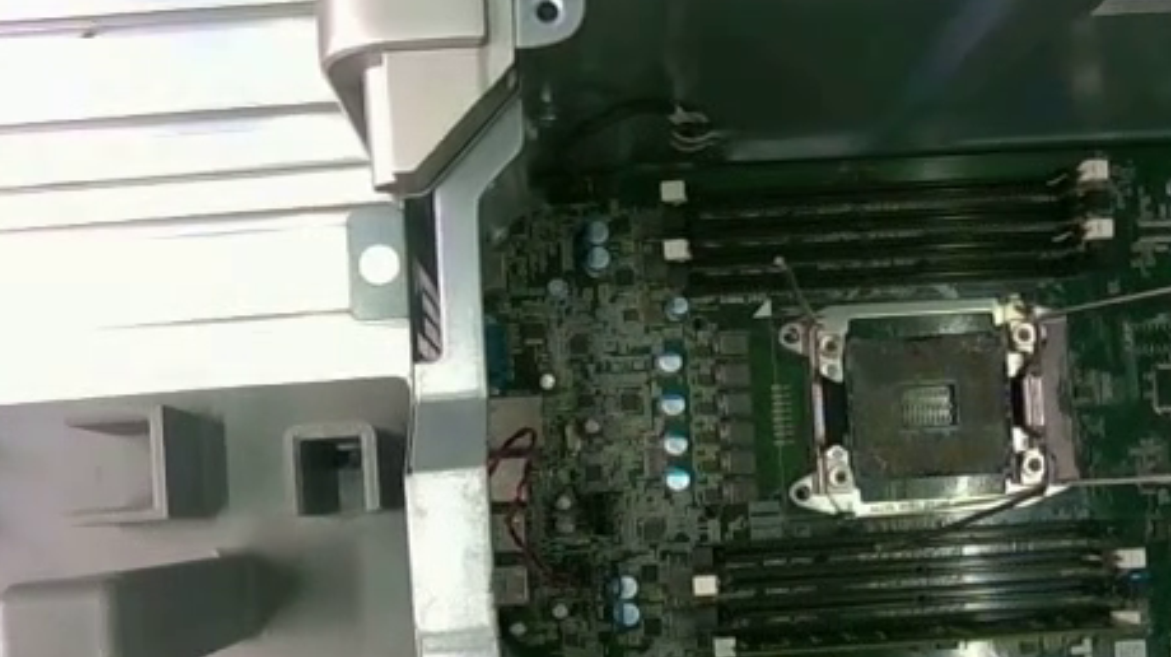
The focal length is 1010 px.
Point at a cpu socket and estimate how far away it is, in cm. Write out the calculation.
Pixel: (920, 408)
Endpoints: (812, 413), (1028, 400)
Size in pixels = √((1028 − 812)² + (413 − 400)²) = 216 px
True size ≈ 7.7 cm
Depth = focal length × true size / size in pixels = 1010 × 7.7 / 216 = 36.0 cm
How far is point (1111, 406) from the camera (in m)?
0.36
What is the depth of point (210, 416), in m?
0.37
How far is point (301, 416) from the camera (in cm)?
37.0
